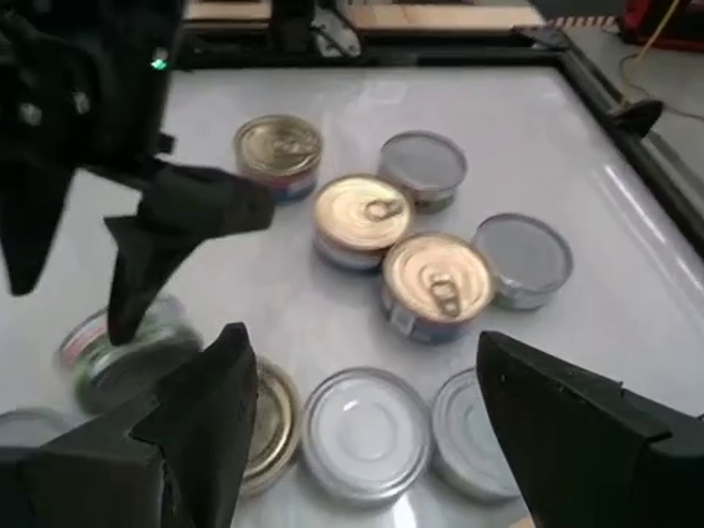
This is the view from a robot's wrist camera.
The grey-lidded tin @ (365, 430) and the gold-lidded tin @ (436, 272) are 13.6 cm apart.
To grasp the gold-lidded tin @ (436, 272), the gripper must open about 8.4 cm.
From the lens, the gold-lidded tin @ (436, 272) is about 37.1 cm away.
